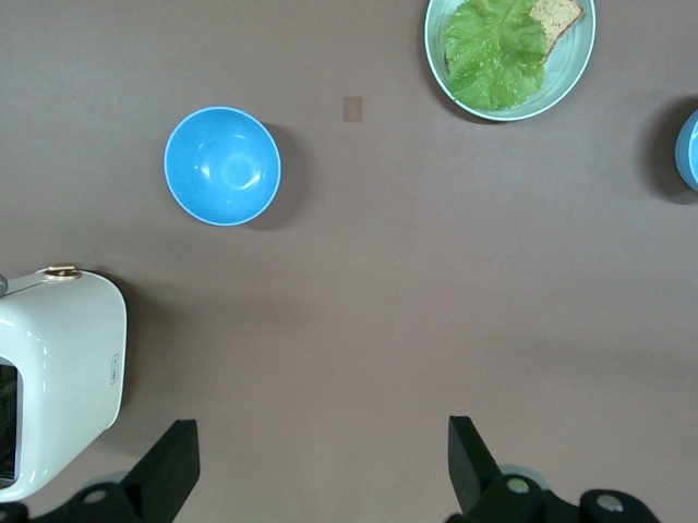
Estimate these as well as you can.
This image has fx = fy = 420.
Give me the range from the camera to the appliance at <60, 372>. (Unit: millimetres) -> Maybe 444 mm.
Give me the range from the camera to the blue bowl at <221, 167>. (Unit: millimetres) -> Maybe 525 mm.
Give me the range from the camera to the spot at <248, 353>. (Unit: millimetres) -> Maybe 584 mm.
